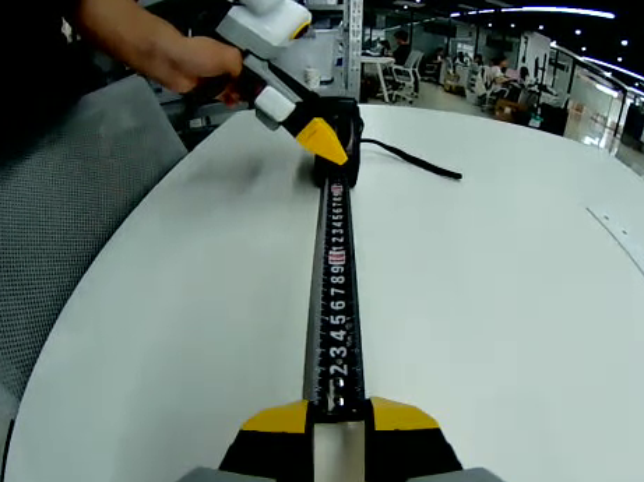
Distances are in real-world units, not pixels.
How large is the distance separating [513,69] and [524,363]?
19.868ft

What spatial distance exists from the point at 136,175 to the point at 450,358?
0.401 meters

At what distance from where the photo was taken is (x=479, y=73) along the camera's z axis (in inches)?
154.81

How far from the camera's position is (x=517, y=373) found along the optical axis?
133 mm

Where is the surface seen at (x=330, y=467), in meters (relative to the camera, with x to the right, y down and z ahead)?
(0.002, 0.102, 0.105)

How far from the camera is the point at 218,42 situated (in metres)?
0.215

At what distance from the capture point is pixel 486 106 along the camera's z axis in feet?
13.026

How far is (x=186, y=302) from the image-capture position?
7.36 inches

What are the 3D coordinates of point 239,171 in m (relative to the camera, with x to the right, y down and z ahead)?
(-0.103, -0.087, 0.352)

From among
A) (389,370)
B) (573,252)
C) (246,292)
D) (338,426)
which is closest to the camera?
(338,426)

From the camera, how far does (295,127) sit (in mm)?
258

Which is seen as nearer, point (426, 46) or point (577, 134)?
point (577, 134)

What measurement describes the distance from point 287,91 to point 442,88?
5.962 m

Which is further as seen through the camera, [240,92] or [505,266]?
[240,92]

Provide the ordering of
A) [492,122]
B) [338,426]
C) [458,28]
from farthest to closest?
[458,28], [492,122], [338,426]

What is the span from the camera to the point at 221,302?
0.187 meters

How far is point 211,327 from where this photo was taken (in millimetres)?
171

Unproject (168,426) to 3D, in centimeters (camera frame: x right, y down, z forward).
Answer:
(-8.3, 9.5, 11.8)

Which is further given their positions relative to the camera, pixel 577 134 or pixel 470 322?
pixel 577 134

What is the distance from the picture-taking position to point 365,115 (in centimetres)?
56.3

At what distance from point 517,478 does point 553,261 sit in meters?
0.195

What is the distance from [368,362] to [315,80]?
123.1cm

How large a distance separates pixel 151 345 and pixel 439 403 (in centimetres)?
17.4
